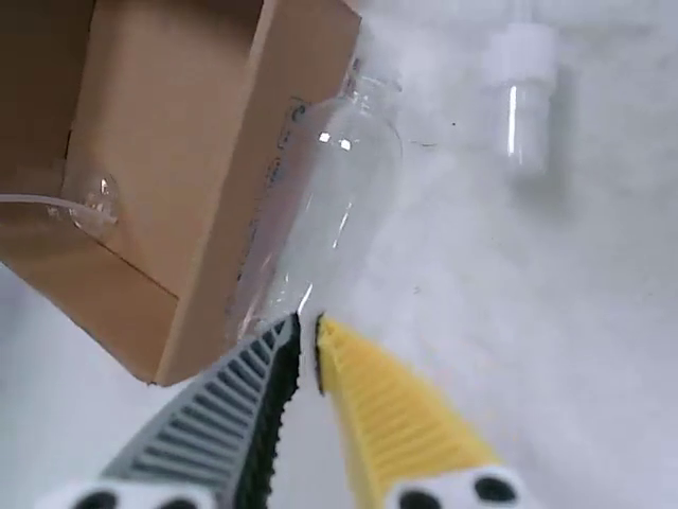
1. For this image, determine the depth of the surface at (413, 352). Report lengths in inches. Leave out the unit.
8.7
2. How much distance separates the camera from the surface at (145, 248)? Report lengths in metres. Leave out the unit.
0.315
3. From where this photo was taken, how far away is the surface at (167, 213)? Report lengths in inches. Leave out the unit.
11.9
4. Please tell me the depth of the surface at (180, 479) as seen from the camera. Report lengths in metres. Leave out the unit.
0.080
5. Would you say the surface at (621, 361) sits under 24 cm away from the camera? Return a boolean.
True
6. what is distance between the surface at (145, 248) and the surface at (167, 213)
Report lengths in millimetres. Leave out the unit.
32
